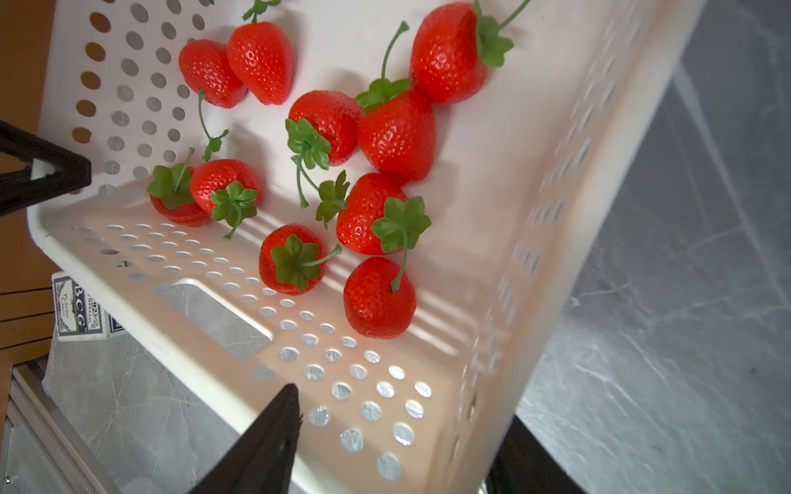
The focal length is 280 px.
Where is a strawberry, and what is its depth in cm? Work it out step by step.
Position in the image: (292, 270)
Endpoints: (262, 244), (323, 276)
Apparent span = √((323 - 262)² + (276 - 244)²) = 69 px
True span ≈ 3.8 cm
Distance = focal length × true span / apparent span = 280 × 3.8 / 69 = 15.4 cm
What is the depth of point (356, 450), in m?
0.09
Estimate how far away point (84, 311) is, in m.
0.26
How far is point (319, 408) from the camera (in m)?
0.10
